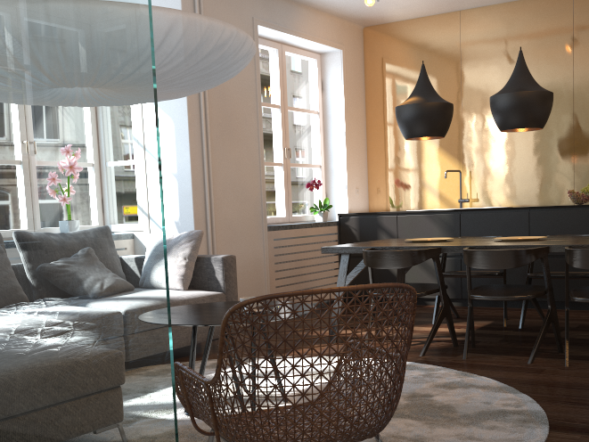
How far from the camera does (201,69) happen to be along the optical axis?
3.13 metres

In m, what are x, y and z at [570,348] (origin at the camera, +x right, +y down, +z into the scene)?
(1.75, 0.81, 4.89)

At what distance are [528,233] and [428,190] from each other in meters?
1.48

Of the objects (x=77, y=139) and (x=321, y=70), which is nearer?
(x=77, y=139)

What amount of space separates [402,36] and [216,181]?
2.97m

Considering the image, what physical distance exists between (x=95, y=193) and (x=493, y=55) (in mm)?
6582

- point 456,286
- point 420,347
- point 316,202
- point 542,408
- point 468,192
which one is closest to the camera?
point 542,408

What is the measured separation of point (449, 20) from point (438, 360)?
4.25 metres

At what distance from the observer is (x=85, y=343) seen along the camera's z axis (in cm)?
169

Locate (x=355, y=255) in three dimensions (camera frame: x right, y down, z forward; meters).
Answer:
(0.60, 0.34, 7.71)

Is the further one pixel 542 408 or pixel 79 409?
pixel 542 408

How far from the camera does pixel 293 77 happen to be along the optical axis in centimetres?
5546

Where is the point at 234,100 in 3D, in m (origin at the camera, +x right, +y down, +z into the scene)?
(-0.48, -0.97, 6.51)

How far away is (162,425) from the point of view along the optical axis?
1.58m

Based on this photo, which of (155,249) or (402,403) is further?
(402,403)

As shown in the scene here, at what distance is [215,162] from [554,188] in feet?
10.6

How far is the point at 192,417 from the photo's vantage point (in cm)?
265

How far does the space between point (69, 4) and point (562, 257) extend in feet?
18.8

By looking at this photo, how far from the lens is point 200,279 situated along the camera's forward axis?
5508 mm

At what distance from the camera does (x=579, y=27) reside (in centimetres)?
719

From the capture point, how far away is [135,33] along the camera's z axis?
5.15ft

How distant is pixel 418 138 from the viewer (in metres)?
5.82

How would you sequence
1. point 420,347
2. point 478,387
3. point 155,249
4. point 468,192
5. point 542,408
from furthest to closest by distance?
1. point 468,192
2. point 420,347
3. point 478,387
4. point 542,408
5. point 155,249
